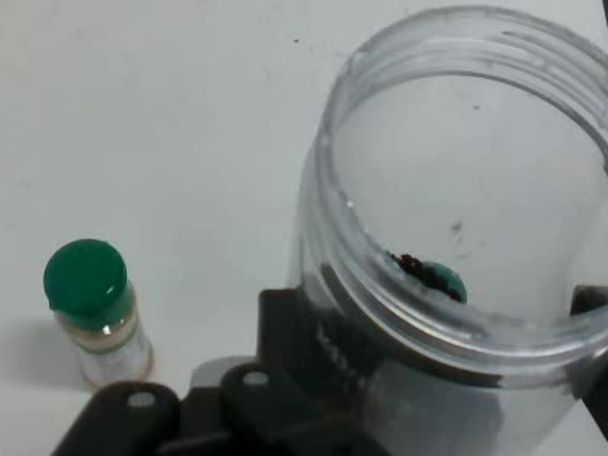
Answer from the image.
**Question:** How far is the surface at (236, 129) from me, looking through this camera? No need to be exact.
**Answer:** Roughly 59 centimetres from the viewpoint.

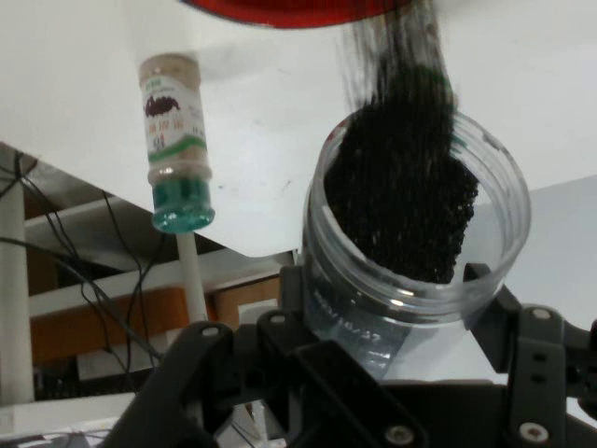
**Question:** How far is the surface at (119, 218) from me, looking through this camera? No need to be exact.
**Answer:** Roughly 144 centimetres from the viewpoint.

